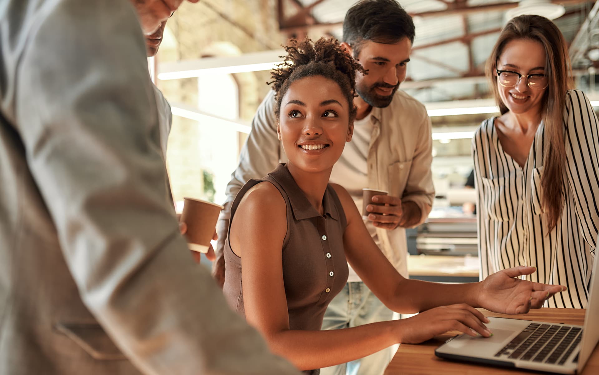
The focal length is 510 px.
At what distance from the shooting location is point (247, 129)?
3.19 metres

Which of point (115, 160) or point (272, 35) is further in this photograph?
point (272, 35)

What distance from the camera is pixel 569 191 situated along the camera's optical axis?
75.9 inches

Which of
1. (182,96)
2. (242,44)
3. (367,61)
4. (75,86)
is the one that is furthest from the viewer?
(242,44)

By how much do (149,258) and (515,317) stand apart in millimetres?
1123

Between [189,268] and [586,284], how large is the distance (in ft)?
5.87

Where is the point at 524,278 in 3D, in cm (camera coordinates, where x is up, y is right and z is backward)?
(-38, 94, -214)

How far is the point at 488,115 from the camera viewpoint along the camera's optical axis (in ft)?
66.3

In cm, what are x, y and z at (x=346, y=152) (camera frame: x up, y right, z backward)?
(16, 21, -231)

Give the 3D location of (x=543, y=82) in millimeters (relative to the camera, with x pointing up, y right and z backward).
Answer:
(411, 961, -2012)

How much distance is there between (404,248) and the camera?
2430 millimetres

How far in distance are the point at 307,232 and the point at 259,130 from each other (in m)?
0.87

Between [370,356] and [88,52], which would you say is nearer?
[88,52]

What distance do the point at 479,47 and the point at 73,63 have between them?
15.6 metres

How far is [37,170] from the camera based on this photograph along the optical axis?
1.69 ft

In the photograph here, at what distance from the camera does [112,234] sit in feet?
1.65

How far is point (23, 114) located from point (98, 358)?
30 centimetres

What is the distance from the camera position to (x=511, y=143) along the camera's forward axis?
2.17m

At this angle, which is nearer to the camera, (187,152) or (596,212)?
(596,212)

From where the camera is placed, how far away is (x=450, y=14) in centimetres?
956

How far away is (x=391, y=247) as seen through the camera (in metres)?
2.31

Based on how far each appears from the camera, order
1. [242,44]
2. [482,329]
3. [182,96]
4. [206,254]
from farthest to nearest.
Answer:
[242,44], [182,96], [206,254], [482,329]

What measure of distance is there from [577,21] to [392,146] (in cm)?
1364
